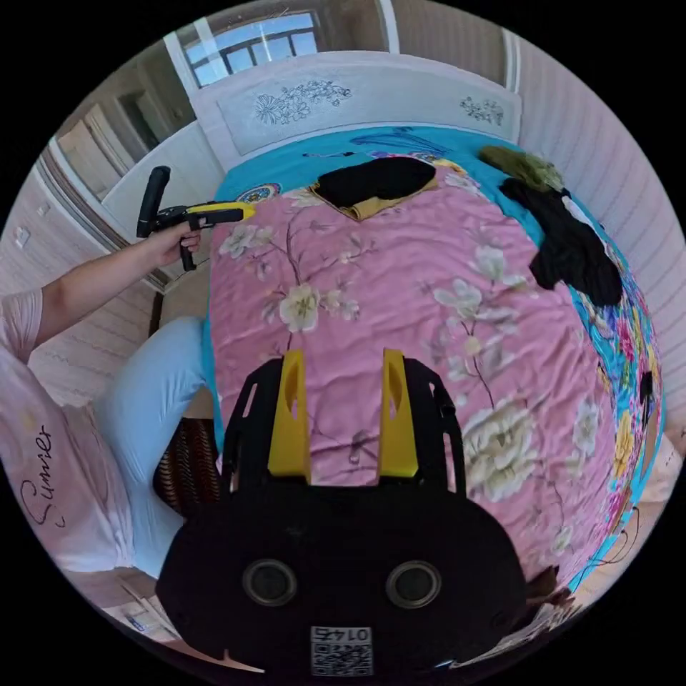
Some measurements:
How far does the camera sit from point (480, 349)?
The camera is 0.314m from point (480, 349).
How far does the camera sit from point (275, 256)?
The camera is 0.409m from point (275, 256).
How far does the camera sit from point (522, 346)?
The camera is 0.296m from point (522, 346).
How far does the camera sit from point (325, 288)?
The camera is 0.367m from point (325, 288).
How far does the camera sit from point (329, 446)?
The camera is 0.293m from point (329, 446).
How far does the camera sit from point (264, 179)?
The camera is 0.576m from point (264, 179).
